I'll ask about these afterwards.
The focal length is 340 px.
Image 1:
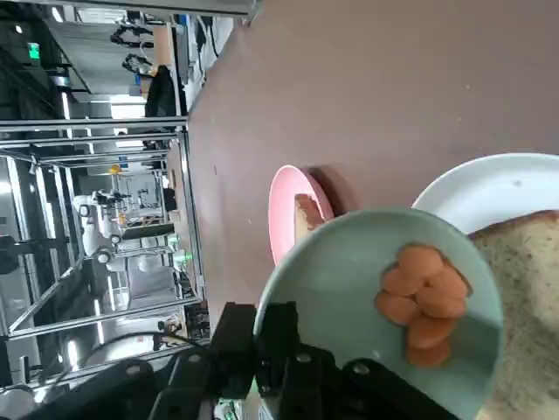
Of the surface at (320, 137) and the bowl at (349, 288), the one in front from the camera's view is the bowl at (349, 288).
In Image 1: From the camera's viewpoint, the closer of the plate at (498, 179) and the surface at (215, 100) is the plate at (498, 179).
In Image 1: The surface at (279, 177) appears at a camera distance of 47.9 cm.
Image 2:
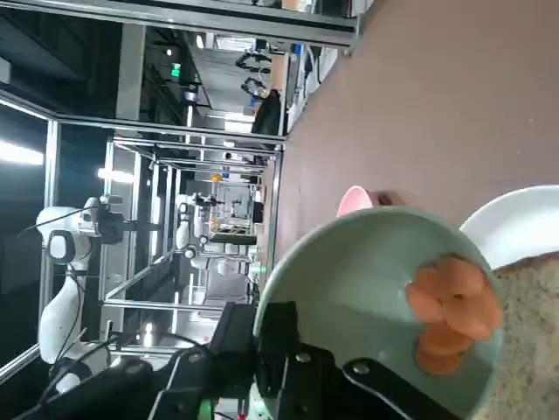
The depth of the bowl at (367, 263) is 16.6 cm.
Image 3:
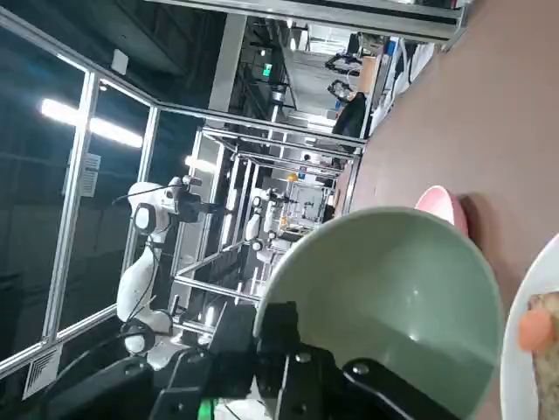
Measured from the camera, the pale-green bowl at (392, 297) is 17.4 cm away.
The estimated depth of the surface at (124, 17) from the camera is 299.4 cm.
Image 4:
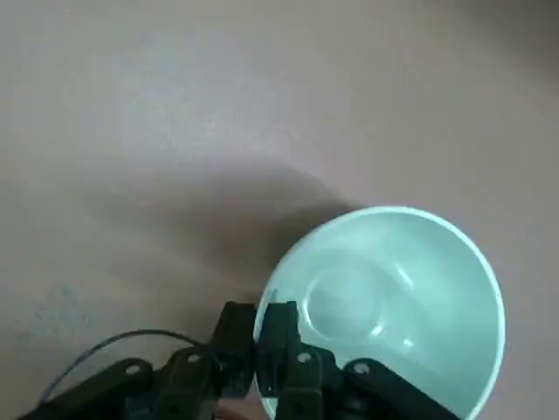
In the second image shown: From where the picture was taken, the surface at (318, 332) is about 16.8 cm away.
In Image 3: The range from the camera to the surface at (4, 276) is 258.1 cm.
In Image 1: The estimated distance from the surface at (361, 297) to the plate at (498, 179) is 10.6 cm.
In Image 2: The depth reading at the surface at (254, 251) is 416.5 cm.
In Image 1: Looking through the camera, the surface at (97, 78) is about 478.4 cm away.
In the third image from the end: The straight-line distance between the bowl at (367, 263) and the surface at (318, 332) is 4.2 cm.
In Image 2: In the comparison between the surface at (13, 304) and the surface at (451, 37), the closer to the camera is the surface at (451, 37).
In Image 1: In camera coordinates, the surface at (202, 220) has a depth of 156.8 cm.
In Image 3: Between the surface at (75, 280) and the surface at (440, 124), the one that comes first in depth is the surface at (440, 124).
